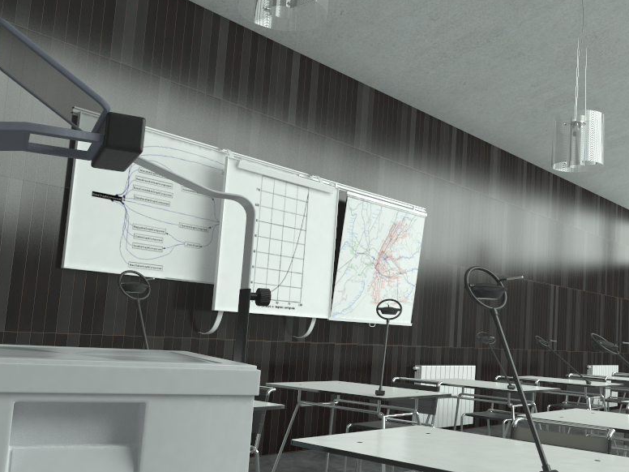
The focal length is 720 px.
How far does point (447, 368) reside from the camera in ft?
24.0

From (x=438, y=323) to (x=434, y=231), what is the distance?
3.11 ft

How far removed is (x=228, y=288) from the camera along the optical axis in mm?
5022

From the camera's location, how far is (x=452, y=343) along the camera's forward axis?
24.8ft

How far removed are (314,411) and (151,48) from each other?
310 centimetres

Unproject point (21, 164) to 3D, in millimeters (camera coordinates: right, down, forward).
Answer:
(-1683, -410, 4233)

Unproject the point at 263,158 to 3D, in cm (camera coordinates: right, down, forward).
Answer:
(-40, -60, 565)

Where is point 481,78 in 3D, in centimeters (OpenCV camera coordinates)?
(160, -151, 688)

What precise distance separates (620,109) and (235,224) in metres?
5.11

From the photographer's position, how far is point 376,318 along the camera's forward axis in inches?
255

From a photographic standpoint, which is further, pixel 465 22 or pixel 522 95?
pixel 522 95

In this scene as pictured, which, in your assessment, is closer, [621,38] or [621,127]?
[621,38]

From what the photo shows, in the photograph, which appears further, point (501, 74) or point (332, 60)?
point (501, 74)

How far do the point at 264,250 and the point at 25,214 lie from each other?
1694 mm

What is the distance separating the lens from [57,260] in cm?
435

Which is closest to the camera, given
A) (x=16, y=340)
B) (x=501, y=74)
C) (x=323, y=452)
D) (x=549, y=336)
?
(x=16, y=340)

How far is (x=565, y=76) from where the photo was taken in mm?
7088

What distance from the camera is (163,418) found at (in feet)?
3.75

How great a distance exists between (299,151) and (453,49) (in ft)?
5.53

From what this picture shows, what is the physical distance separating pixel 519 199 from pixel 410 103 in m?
2.48

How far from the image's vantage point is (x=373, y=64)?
20.9ft

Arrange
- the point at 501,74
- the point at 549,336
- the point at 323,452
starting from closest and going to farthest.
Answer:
1. the point at 323,452
2. the point at 501,74
3. the point at 549,336

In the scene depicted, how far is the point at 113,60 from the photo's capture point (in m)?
4.75
